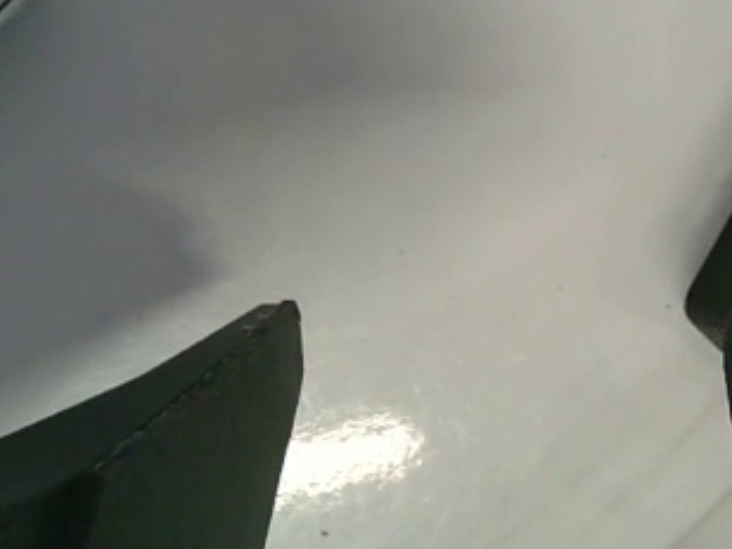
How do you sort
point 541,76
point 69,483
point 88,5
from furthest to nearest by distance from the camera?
1. point 541,76
2. point 88,5
3. point 69,483

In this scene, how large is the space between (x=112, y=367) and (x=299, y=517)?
0.167ft

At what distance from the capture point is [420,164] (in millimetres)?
185

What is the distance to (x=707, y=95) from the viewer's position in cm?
22.2

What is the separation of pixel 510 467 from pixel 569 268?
0.158 ft

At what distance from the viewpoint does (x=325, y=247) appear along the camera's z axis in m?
0.18

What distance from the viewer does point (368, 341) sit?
189 millimetres

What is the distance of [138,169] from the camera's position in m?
0.16

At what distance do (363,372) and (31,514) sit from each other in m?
0.12

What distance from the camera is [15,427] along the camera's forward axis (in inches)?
6.31

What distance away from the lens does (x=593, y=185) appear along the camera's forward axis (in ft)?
0.69

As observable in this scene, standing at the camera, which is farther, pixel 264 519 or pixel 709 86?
pixel 709 86

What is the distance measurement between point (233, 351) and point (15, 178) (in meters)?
0.05

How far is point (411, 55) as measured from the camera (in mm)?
178

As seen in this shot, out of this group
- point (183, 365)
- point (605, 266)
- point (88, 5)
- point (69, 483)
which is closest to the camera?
point (69, 483)

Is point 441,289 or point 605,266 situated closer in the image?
point 441,289

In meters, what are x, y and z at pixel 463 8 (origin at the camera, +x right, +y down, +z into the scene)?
(0.019, -0.053, 0.181)

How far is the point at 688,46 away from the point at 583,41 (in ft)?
0.11

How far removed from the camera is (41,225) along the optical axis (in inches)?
6.06

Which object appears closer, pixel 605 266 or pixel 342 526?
pixel 342 526

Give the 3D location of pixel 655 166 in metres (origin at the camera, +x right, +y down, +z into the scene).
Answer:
(0.070, -0.026, 0.218)

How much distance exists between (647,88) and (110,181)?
123 millimetres

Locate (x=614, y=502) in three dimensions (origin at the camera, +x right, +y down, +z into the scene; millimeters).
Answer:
(65, 60, 239)
